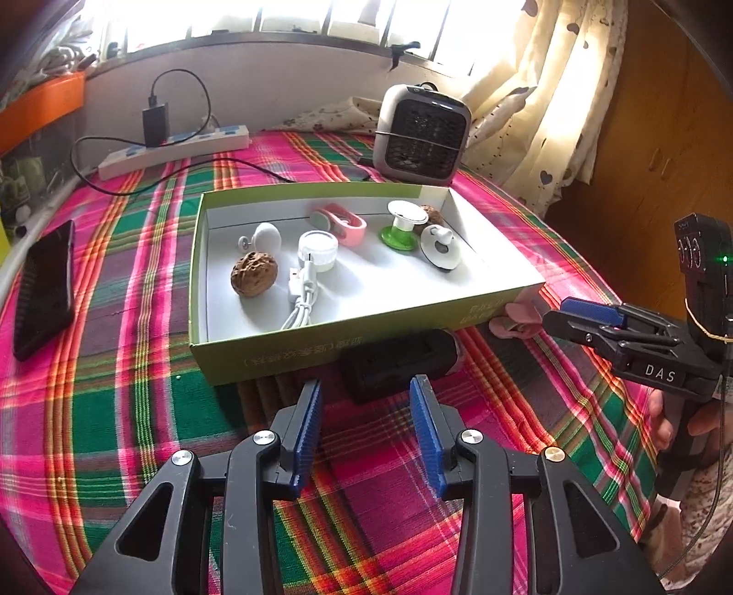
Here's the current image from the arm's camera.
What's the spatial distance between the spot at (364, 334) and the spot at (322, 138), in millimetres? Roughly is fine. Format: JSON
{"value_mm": 453}
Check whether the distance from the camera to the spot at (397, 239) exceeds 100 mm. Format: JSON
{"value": true}
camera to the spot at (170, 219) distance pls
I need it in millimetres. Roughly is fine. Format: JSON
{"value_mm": 203}
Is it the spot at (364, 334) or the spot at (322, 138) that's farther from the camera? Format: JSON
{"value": "spot at (322, 138)"}
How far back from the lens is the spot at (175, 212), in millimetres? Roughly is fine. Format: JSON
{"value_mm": 212}
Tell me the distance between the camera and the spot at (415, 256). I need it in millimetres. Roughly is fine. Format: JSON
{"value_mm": 229}
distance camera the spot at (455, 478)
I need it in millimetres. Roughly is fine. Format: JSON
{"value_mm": 65}
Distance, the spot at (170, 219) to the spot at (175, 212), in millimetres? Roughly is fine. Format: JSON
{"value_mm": 14}
